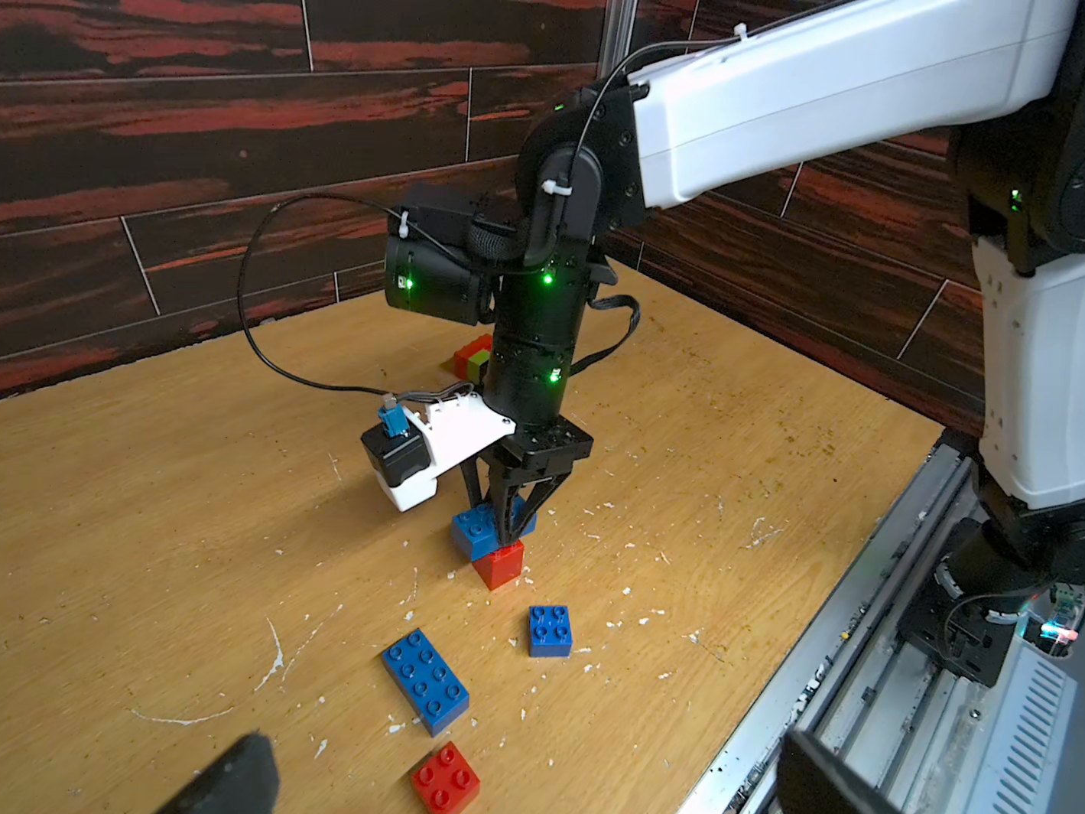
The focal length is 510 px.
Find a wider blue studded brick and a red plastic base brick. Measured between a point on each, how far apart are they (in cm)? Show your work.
Wider blue studded brick: at (432, 690), depth ~ 35.6 cm
Red plastic base brick: at (447, 786), depth ~ 31.7 cm
Difference across the image ~ 4.2 cm
Depth difference = 35.6 - 31.7 = 3.9 cm
Straight-line distance = sqrt(difference across the image**2 + depth difference**2) = sqrt(4.2**2 + 3.9**2) = 5.7 cm
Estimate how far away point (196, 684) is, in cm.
36.1
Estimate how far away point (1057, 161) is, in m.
0.241
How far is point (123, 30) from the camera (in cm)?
46.1
